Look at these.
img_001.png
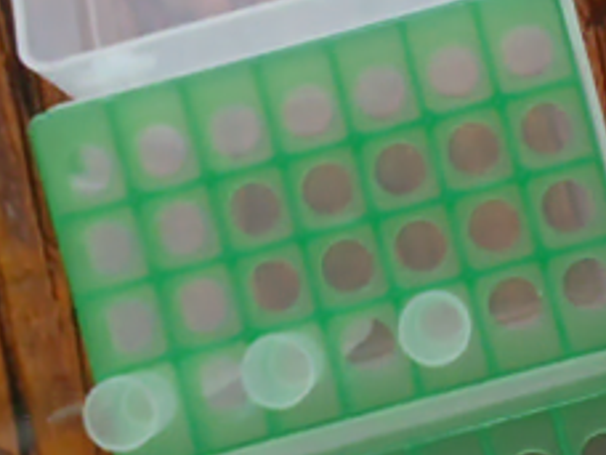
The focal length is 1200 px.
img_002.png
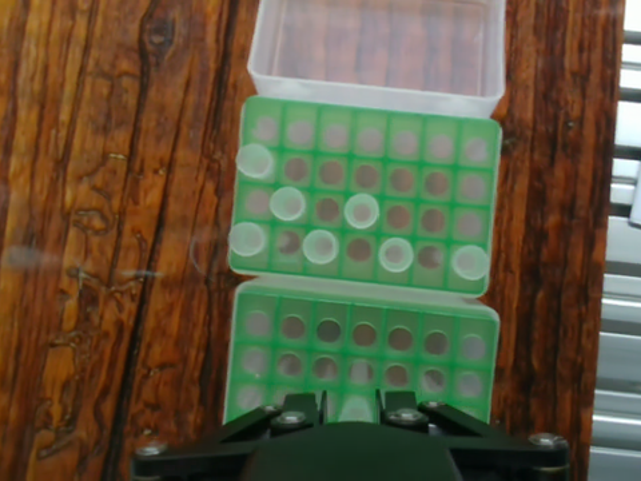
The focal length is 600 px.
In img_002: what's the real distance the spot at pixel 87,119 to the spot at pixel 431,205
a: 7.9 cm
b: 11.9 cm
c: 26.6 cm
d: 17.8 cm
c: 26.6 cm
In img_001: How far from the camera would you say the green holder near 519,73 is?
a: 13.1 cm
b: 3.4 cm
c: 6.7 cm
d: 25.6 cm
d: 25.6 cm
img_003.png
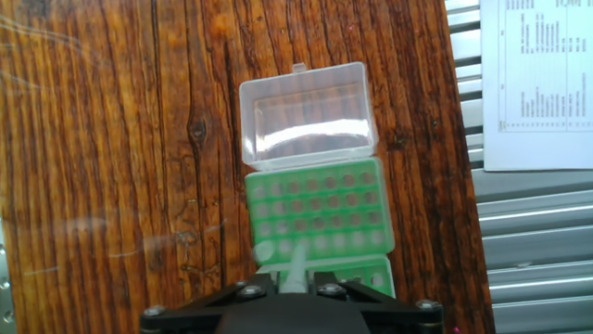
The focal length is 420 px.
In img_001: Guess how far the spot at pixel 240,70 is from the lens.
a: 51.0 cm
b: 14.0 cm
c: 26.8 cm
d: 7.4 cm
c: 26.8 cm
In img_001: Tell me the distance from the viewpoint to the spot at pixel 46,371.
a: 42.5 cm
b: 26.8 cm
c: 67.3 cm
a: 42.5 cm
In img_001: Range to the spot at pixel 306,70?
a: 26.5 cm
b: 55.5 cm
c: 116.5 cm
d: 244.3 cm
a: 26.5 cm
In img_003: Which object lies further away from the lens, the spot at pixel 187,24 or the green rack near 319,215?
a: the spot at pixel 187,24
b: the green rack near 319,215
a: the spot at pixel 187,24
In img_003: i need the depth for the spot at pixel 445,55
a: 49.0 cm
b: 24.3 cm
a: 49.0 cm
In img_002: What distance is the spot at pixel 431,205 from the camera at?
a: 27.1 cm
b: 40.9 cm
a: 27.1 cm
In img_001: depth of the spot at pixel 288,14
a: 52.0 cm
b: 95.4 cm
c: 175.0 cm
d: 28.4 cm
d: 28.4 cm
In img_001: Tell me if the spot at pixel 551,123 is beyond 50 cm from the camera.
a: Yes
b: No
b: No
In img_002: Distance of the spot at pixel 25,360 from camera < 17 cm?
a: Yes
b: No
b: No
